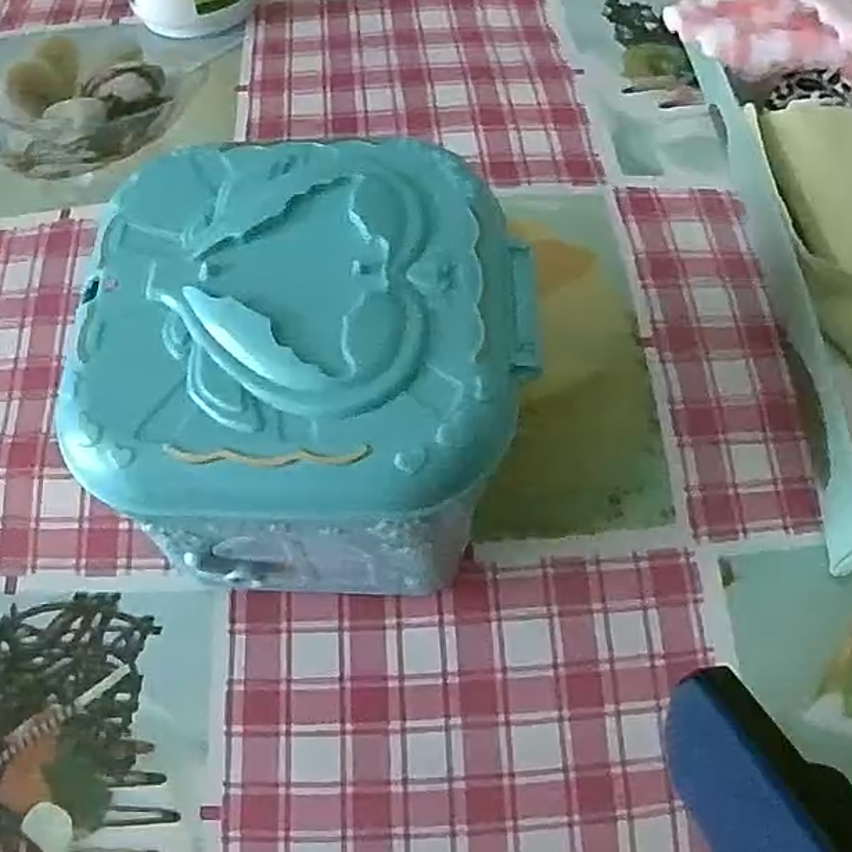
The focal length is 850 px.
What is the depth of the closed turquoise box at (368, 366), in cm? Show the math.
True size ≈ 8.3 cm
Edge pixels: (66, 352), (535, 374)
Size in pixels = √((535 − 66)² + (374 − 352)²) = 470 px
Depth = focal length × true size ÷ size in pixels = 850 × 8.3 ÷ 470 = 15.0 cm
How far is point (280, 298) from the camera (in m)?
0.145
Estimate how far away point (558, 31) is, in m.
0.301
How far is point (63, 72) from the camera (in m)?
0.316
